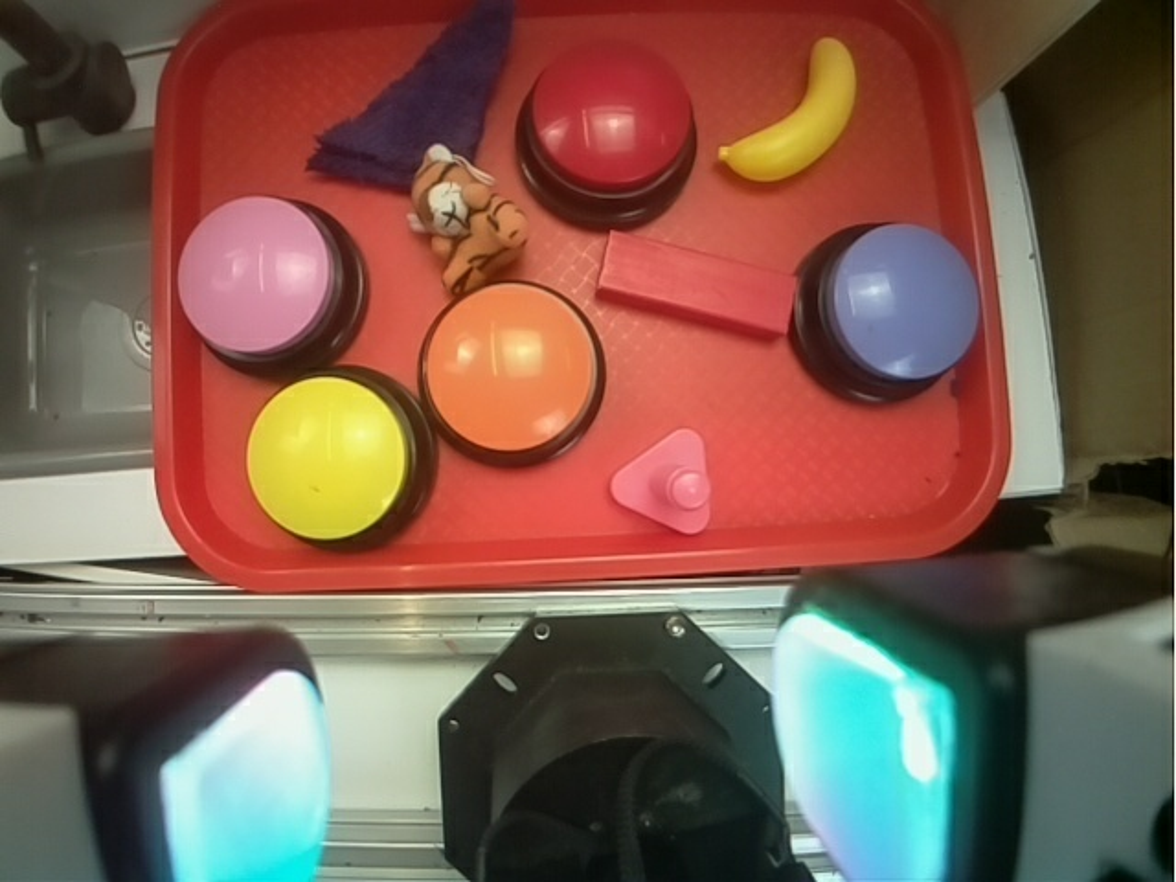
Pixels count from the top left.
**Question:** Say whether the orange button @ (515, 366) appears up or down from the blue cloth @ (429, 90) in the image.
**Answer:** Down.

**Question:** left or right: which way does the blue cloth @ (429, 90) go to reach the small curved yellow banana @ (798, 116)?
**Answer:** Right.

**Question:** Is the red block @ (693, 283) skinnier than 2in?
**Answer:** Yes.

**Question:** If the purple button @ (895, 304) stays put, which way does the red button @ (609, 120) go to reach it, right or left?
**Answer:** Right.

**Question:** Looking at the picture, would you say the red tray @ (809, 522) is left or right of the blue cloth @ (429, 90)?
**Answer:** Right.

